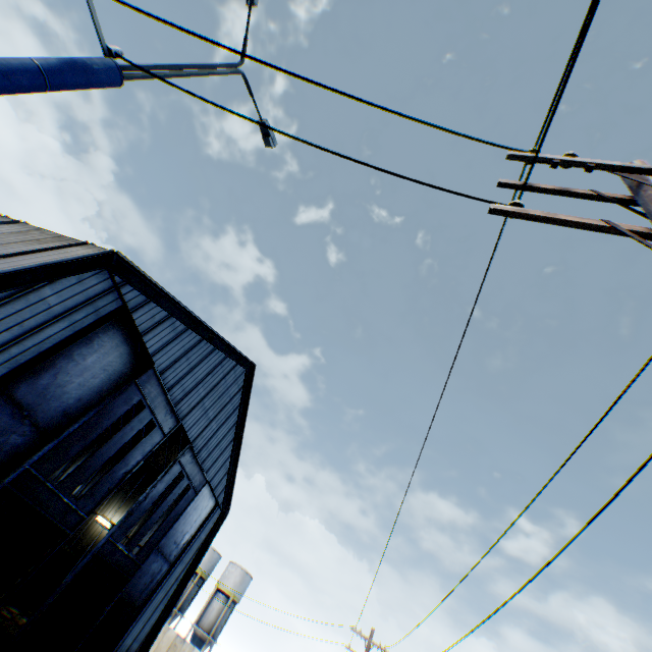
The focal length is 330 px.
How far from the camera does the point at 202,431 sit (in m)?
20.5

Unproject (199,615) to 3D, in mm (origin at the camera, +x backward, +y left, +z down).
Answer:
(-42656, 16596, 37924)

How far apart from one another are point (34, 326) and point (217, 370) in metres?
10.3

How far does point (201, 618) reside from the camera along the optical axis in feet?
140

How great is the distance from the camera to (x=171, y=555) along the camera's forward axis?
21.5m

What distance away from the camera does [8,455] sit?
11414 millimetres

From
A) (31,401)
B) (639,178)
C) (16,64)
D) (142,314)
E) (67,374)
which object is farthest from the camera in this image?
(142,314)

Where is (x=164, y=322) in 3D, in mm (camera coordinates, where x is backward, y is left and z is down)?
(-15234, 7546, -167)

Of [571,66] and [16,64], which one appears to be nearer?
[571,66]

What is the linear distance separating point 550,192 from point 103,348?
15.4 m

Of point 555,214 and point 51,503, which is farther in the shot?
point 51,503

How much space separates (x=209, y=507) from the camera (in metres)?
24.1

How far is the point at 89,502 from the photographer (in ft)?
46.8

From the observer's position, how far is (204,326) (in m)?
17.6

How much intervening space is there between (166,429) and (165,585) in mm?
13052

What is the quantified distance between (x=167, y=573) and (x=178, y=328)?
17.2 m

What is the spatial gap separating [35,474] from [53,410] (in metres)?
2.26

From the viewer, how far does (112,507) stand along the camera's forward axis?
27453mm

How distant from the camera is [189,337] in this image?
671 inches

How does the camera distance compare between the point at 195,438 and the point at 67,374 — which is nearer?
the point at 67,374

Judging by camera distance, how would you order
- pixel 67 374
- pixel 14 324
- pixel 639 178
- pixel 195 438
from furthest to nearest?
pixel 195 438 > pixel 67 374 > pixel 14 324 > pixel 639 178

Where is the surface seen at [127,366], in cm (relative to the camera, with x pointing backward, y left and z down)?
(-1473, 895, 182)

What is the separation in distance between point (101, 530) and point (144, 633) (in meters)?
8.81
